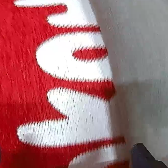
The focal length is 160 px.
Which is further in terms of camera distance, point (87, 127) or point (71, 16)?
point (71, 16)

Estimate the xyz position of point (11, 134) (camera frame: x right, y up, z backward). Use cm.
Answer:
(-8.1, -5.7, -15.6)

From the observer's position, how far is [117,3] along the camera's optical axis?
0.564 ft

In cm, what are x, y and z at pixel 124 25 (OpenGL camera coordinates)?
(4.7, 6.7, -16.7)

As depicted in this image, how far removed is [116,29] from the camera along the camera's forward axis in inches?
6.69

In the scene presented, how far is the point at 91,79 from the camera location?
0.603 feet

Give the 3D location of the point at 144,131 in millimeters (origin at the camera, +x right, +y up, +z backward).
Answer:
(60, -44, -140)

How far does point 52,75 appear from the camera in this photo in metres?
0.180

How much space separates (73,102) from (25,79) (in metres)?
0.062

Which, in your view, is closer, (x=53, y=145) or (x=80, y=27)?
(x=53, y=145)

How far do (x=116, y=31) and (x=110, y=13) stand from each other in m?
0.026

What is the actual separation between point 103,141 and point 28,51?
141mm

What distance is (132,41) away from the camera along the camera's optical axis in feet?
0.532

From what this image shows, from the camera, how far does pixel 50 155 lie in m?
0.156

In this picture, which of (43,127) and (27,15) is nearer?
(43,127)

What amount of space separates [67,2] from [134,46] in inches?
4.99

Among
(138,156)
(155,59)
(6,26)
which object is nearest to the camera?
(138,156)

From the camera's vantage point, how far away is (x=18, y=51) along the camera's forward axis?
18.5 cm

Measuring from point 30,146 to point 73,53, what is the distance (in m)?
0.120

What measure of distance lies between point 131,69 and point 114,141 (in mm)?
82

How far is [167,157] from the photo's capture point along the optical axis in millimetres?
130

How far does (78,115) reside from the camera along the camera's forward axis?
169mm

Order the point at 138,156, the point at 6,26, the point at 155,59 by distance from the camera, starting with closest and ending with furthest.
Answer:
the point at 138,156 → the point at 155,59 → the point at 6,26
